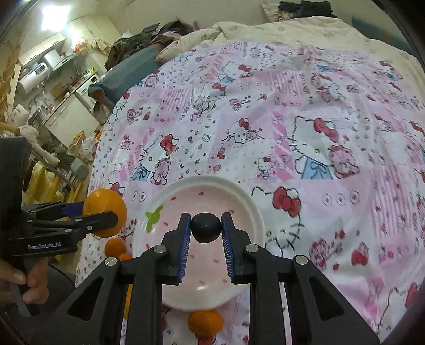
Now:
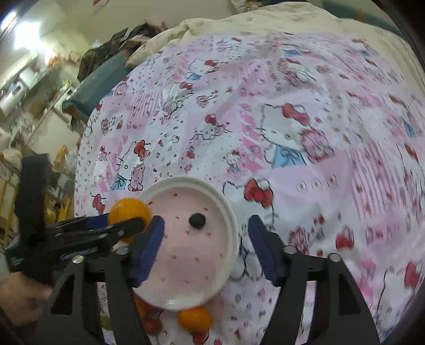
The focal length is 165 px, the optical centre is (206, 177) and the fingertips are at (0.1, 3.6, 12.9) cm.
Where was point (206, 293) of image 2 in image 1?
[221, 296]
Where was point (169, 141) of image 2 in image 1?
[199, 138]
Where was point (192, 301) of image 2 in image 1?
[208, 303]
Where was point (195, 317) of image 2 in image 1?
[207, 320]
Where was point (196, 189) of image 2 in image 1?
[224, 190]
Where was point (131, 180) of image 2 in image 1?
[154, 173]
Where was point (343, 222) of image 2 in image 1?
[360, 239]
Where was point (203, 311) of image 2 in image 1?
[215, 315]
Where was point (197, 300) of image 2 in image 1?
[211, 303]
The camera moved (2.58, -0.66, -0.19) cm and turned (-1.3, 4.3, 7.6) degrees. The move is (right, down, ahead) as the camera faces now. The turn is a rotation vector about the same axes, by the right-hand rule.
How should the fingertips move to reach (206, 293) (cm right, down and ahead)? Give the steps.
In image 1: (221, 296)
Lens distortion: too large to triangulate
Depth ~ 15.6 cm
Right of the camera ~ 0.0 cm
Down from the camera ~ 13.5 cm
From the fingertips = (right, down, depth) - fingertips = (0.0, 13.5, 15.6) - (0.1, 3.6, 12.9) = (-0.1, 9.9, 2.7) cm
Between the fingers? no
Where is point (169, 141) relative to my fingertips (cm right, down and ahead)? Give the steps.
In image 1: (199, 138)
Lens distortion: too large to triangulate
Depth ~ 31.2 cm
Right of the camera ~ -7.1 cm
Down from the camera ~ -7.1 cm
From the fingertips = (right, down, depth) - fingertips = (-7.1, -7.1, 31.2) - (0.1, 3.6, 12.9) = (-7.2, -10.7, 18.3) cm
Between the fingers? no
